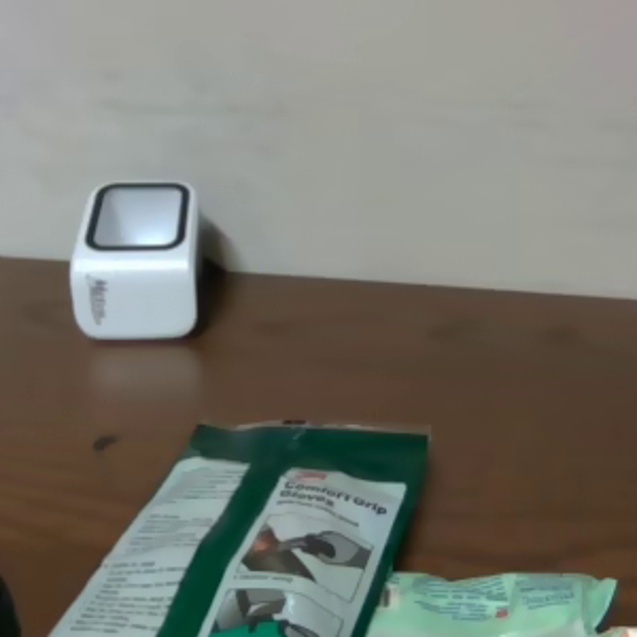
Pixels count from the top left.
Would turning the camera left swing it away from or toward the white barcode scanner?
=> toward
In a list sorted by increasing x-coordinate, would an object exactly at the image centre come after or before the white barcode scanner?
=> after
